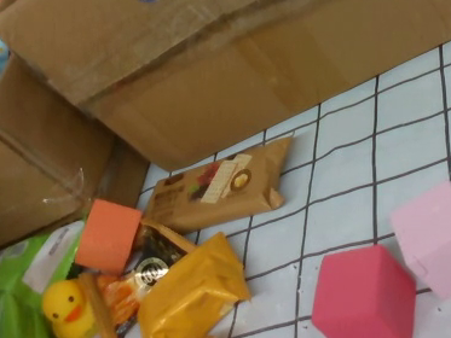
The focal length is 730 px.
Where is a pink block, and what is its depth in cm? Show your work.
Location: (365, 291)
Edge pixels: (314, 300), (414, 300)
Span in pixels = 414 − 314 = 100 px
Physical span ≈ 5.0 cm
Depth = focal length × physical span / span in pixels = 730 × 5.0 / 100 = 36.5 cm
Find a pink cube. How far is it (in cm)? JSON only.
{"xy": [446, 243], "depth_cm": 34.1}
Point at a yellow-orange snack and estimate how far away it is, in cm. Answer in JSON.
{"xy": [201, 287], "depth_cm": 42.7}
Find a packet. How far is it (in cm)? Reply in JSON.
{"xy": [236, 187], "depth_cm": 49.7}
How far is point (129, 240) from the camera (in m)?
0.523
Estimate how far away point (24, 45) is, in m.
0.495
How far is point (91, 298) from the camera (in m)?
0.496
